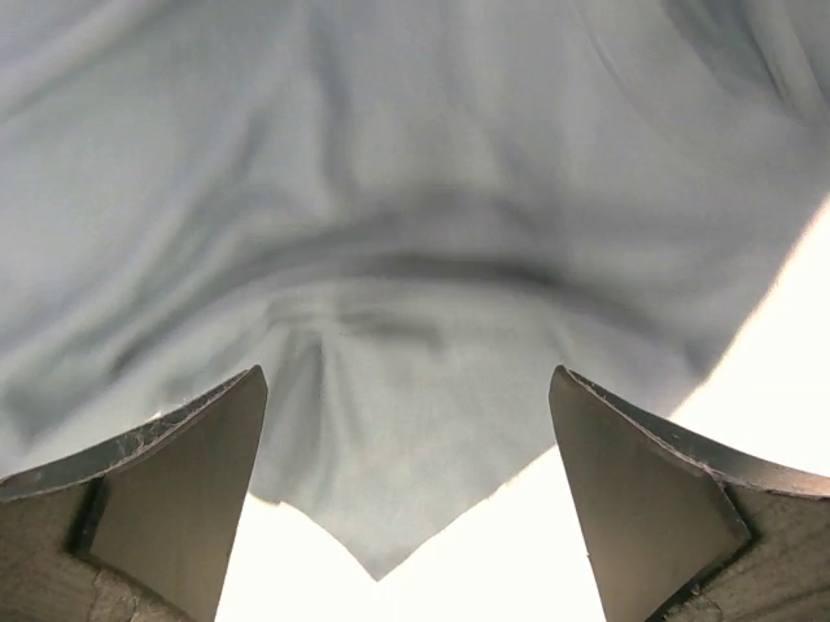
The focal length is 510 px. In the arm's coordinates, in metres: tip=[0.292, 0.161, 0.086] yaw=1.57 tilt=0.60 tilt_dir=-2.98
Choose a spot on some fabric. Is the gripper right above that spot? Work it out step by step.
Fabric: at (410, 206)
Going straight down, the gripper lands at: (427, 310)
Error right in the image ≈ -0.007 m
Error up in the image ≈ 0.045 m
Image right, in the arm's axes = (cos(yaw), sin(yaw)) = (cos(1.57), sin(1.57)) = (0.001, 1.000)
Image up, in the arm's axes = (-sin(yaw), cos(yaw)) = (-1.000, 0.001)
Move = error right × image right + error up × image up = -0.007 × (0.001, 1.000) + 0.045 × (-1.000, 0.001) = (-0.045, -0.007) m
Goal = tip + move = (0.292, 0.161) + (-0.045, -0.007) = (0.247, 0.154) m
Length of the move = √((-0.045)² + (-0.007)²) = 0.046 m
Lined up (within 0.02 m)? 0.046 ≥ 0.02, so no
